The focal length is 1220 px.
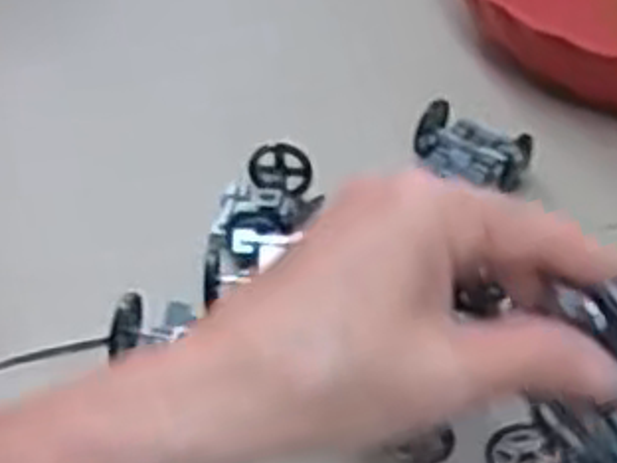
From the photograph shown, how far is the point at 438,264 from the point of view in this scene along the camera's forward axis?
1.031ft

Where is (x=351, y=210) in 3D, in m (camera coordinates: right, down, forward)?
(0.011, -0.005, 0.320)

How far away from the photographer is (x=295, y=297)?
1.009 feet

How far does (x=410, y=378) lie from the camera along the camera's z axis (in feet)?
1.00

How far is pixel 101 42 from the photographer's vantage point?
0.76m

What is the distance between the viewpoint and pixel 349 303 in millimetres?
302

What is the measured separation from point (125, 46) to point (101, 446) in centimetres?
49.7

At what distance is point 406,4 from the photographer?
75.7 centimetres

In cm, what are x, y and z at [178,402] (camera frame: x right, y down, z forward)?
(-3.2, 4.2, 29.9)

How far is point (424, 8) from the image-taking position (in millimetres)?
757

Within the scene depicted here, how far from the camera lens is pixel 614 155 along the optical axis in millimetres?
570

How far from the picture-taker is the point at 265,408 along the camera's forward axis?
0.30m

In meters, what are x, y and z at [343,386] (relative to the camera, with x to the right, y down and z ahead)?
(0.008, 0.038, 0.297)
